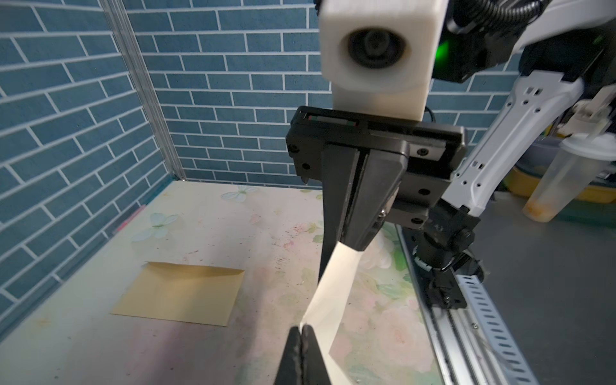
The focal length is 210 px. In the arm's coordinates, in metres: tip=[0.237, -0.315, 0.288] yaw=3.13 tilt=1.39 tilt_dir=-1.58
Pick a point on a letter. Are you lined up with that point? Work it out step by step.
Letter: at (333, 283)
Where the gripper would land if lowered straight down: below the picture
Error right in the picture ≈ 0.018 m
Error up in the picture ≈ 0.021 m
Picture right, in the arm's axes = (cos(yaw), sin(yaw)) = (cos(3.13), sin(3.13)) = (-1.000, 0.012)
Picture up, in the arm's axes = (-sin(yaw), cos(yaw)) = (-0.012, -1.000)
Move = error right · picture right + error up · picture up = 0.018 · (-1.000, 0.012) + 0.021 · (-0.012, -1.000) = (-0.018, -0.021) m
Target = tip + move = (0.237, -0.315) + (-0.018, -0.021) = (0.219, -0.336) m
Length of the move = √((-0.018)² + (-0.021)²) = 0.028 m
Lined up (within 0.02 m)? 0.028 ≥ 0.02, so no
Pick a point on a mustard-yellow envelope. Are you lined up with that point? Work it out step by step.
Mustard-yellow envelope: at (180, 293)
Where the gripper would land if lowered straight down: below the picture
Error right in the picture ≈ -0.237 m
Error up in the picture ≈ 0.209 m
Picture right, in the arm's axes = (cos(yaw), sin(yaw)) = (cos(3.13), sin(3.13)) = (-1.000, 0.012)
Picture up, in the arm's axes = (-sin(yaw), cos(yaw)) = (-0.012, -1.000)
Move = error right · picture right + error up · picture up = -0.237 · (-1.000, 0.012) + 0.209 · (-0.012, -1.000) = (0.234, -0.212) m
Target = tip + move = (0.237, -0.315) + (0.234, -0.212) = (0.471, -0.527) m
Length of the move = √(0.234² + (-0.212)²) = 0.316 m
Lined up (within 0.02 m)? 0.316 ≥ 0.02, so no
